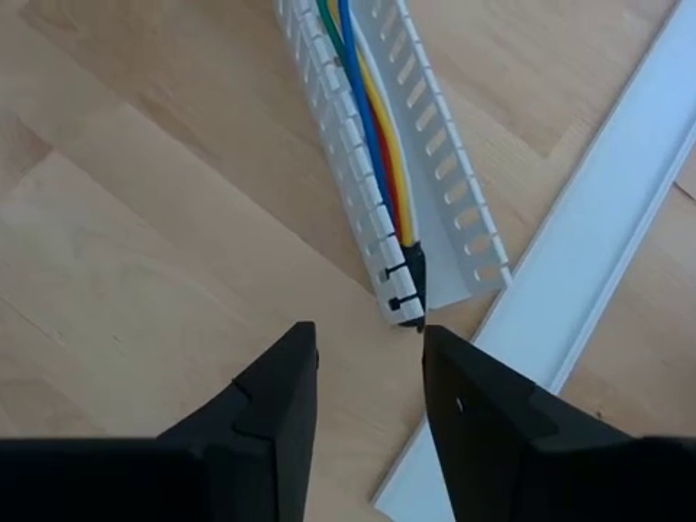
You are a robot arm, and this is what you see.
> Length of the straight line joining pixel (582, 379) and the flat white cover strip seen at (609, 218)? No need to be exact.
94mm
> I want to know how far pixel (76, 377) is from the camera. No need to be exact.
216mm
> For the flat white cover strip seen at (609, 218) and pixel (35, 270), how much farther from the camera is the first? No need to be exact.
56mm
> Find the real distance, not the image one, between pixel (35, 270) and pixel (141, 135). No need to be exact.
87mm
